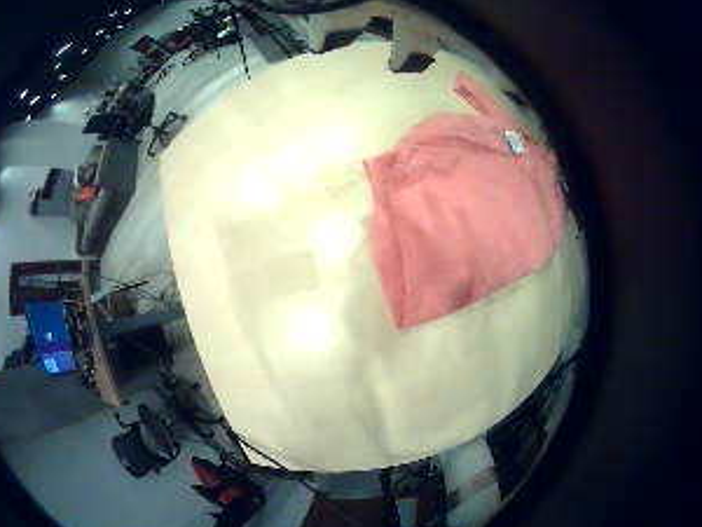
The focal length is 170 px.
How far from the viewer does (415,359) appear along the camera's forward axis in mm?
197

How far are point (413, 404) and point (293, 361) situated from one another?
170 mm

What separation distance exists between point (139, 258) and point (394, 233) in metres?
2.333

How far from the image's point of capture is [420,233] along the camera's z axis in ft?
0.608

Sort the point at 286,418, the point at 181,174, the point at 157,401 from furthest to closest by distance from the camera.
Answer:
1. the point at 157,401
2. the point at 181,174
3. the point at 286,418

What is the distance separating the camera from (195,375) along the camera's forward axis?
0.872m

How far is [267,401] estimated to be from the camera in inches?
7.48

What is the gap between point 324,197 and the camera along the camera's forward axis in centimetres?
20.7

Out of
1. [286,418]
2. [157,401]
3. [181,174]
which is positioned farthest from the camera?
[157,401]

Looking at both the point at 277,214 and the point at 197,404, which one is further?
the point at 197,404

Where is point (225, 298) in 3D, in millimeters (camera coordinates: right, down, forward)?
(-173, 48, 199)

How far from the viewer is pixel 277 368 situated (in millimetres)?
194

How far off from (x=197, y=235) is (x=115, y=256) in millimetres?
3043

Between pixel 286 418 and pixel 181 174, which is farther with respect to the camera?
pixel 181 174

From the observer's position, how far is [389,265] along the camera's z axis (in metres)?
0.193

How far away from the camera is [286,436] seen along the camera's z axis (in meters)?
0.186

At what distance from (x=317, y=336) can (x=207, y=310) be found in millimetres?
179

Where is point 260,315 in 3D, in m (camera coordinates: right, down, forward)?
(-0.113, 0.067, 0.198)

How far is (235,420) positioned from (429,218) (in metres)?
0.420

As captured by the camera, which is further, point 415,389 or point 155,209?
point 155,209

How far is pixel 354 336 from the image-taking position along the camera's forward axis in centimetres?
19.7

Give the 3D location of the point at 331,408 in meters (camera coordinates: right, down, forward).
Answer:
(-0.009, 0.191, 0.191)

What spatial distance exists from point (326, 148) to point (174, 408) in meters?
2.299
